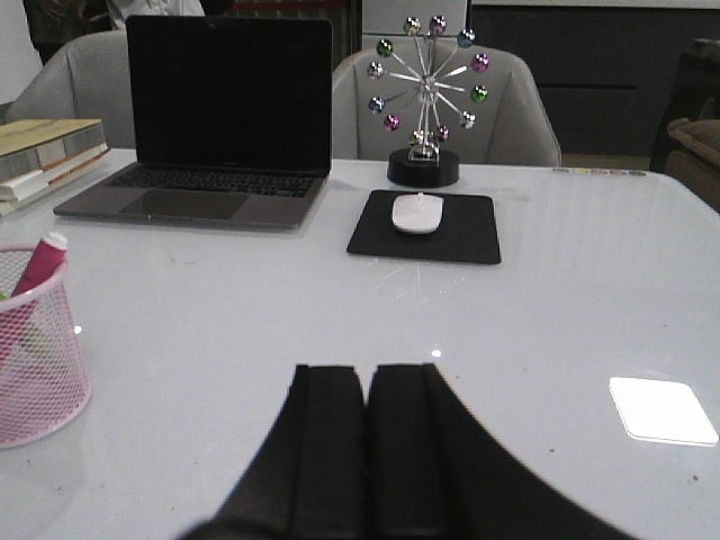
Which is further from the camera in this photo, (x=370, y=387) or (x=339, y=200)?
(x=339, y=200)

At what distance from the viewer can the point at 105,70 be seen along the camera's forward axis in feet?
3.970

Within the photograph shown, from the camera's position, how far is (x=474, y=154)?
1.023 meters

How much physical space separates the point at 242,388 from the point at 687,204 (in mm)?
638

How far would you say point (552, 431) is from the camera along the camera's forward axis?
36.2 centimetres

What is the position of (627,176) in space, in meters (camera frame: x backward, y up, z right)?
(-0.839, 0.122, 0.407)

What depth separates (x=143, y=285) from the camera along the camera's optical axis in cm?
53.0

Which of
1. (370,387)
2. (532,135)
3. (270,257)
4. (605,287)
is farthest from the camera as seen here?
(532,135)

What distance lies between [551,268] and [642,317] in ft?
0.344

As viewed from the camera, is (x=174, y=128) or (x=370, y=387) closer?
(x=370, y=387)

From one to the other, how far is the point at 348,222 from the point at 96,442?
39.3 cm

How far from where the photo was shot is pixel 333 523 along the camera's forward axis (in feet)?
0.245

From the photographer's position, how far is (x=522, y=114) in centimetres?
94.8

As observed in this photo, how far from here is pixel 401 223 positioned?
62.5 centimetres

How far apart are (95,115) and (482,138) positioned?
2.722ft

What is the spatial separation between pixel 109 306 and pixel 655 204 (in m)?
0.665

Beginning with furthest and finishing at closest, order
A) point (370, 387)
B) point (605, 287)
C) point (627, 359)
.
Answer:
point (605, 287) > point (627, 359) > point (370, 387)

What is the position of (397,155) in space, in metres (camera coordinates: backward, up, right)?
(-0.827, 0.151, 0.062)

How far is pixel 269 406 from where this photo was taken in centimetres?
37.9

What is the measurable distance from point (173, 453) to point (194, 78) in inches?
24.22

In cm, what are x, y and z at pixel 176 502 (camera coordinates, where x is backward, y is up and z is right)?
(-31.0, -13.6, -10.0)

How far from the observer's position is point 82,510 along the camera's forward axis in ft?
1.000

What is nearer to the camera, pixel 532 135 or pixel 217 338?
pixel 217 338
